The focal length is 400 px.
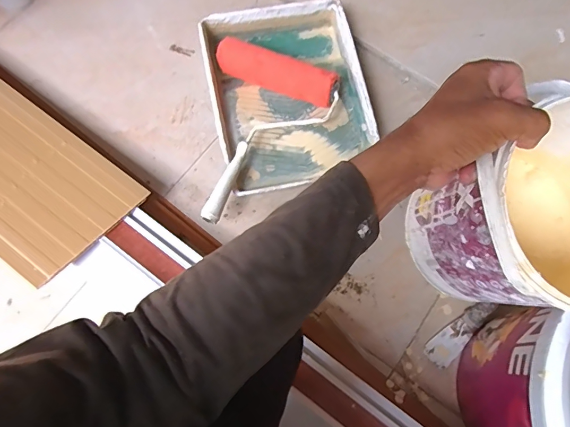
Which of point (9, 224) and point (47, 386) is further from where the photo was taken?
point (9, 224)

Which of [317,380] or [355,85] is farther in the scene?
[355,85]

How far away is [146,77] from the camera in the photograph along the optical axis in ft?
2.779

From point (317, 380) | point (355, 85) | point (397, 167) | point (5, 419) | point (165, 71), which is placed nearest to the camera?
point (5, 419)

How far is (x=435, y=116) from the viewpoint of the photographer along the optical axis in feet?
0.927

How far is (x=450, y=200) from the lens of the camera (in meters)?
0.364

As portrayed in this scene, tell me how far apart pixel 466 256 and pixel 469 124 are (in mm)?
130

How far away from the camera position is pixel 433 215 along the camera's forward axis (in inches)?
15.52

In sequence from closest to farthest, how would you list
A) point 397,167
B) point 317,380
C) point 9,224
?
1. point 397,167
2. point 317,380
3. point 9,224

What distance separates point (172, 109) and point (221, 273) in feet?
1.959

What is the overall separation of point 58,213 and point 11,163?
0.103m

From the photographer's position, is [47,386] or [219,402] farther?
[219,402]

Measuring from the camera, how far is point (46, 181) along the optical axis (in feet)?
2.278

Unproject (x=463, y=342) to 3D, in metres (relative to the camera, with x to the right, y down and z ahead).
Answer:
(0.290, 0.210, 0.612)

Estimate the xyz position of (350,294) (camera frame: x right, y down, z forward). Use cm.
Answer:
(11.2, 13.7, 65.8)

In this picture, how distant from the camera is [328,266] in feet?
0.936

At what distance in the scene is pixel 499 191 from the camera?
0.938 ft

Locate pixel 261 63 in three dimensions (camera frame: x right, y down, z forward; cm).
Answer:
(-3.7, -26.8, 75.4)

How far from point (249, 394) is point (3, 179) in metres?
0.548

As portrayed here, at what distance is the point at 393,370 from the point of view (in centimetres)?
61.1

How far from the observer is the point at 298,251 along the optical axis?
274mm

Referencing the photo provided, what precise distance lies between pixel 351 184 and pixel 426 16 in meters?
0.740
